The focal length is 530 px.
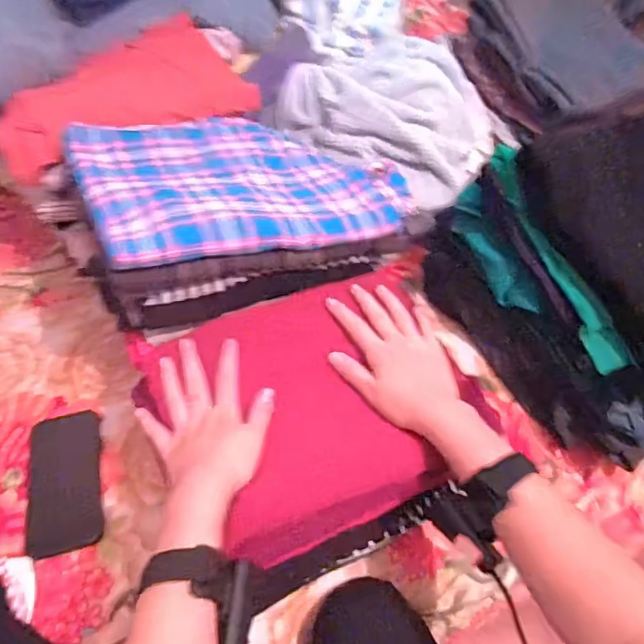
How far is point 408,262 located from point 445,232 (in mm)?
116

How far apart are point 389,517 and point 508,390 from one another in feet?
0.784

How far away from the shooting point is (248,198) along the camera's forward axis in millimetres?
593

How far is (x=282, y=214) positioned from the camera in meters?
0.578

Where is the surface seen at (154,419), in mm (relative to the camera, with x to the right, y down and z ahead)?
(-165, 96, 527)

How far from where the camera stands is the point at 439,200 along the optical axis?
0.829 m

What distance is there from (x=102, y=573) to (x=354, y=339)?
0.352m

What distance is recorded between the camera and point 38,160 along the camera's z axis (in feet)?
2.148

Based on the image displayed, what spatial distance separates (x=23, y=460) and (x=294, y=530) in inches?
14.35

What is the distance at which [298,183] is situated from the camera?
657 mm

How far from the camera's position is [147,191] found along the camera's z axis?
0.572 m

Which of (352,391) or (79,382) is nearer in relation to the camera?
(352,391)

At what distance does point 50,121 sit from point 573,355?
2.238 ft

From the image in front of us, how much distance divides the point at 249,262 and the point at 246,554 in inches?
11.19

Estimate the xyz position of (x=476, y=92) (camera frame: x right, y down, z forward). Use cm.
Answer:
(27.2, -40.4, 94.1)

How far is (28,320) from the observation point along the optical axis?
2.544 feet

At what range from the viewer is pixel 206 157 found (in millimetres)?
659

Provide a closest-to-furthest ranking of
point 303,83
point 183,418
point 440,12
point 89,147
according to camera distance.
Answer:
point 183,418 < point 89,147 < point 303,83 < point 440,12

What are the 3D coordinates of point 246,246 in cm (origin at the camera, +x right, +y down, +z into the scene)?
(-7.7, -7.7, 54.7)

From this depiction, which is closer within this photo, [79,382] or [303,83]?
[79,382]

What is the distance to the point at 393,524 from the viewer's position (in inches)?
21.89

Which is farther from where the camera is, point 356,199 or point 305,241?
point 356,199

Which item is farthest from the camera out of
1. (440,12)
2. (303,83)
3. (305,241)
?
(440,12)
